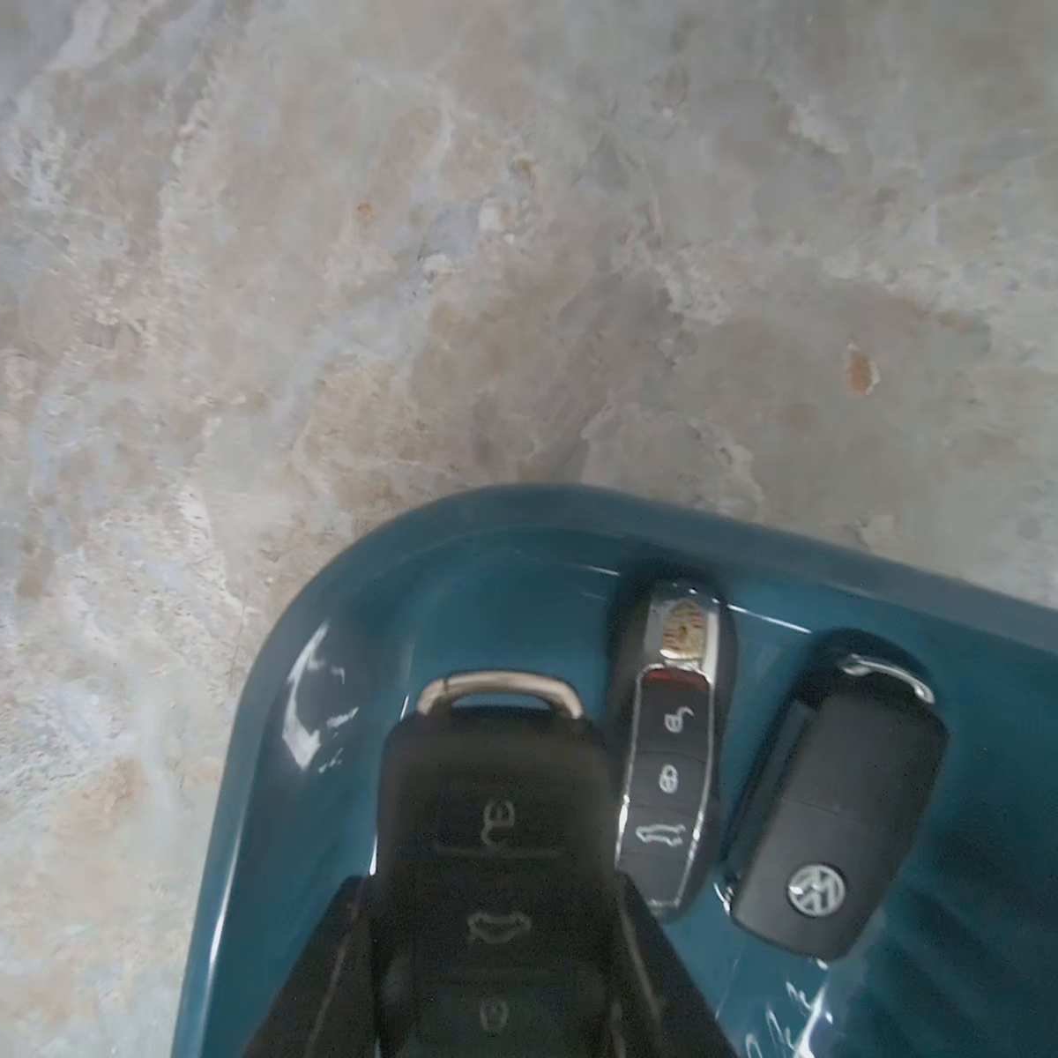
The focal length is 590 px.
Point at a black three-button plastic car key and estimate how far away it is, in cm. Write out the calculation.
Location: (493, 875)
Opposite edges: (376, 864), (612, 864)
Size in pixels = 612 - 376 = 236 px
Physical size ~ 3.1 cm
Distance from the camera = focal length * physical size / size in pixels = 590 * 3.1 / 236 = 7.8 cm
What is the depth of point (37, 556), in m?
0.171
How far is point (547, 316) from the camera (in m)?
0.148
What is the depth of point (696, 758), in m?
0.133
